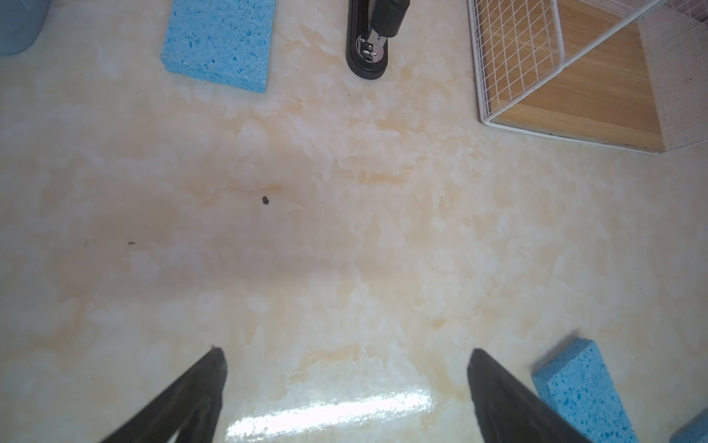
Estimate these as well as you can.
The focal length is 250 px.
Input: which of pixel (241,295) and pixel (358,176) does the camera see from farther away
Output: Pixel (358,176).
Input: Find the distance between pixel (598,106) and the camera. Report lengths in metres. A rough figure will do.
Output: 0.31 meters.
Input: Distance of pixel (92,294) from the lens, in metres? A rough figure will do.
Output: 0.16 meters.
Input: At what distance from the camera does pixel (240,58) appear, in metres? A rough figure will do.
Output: 0.20 meters.
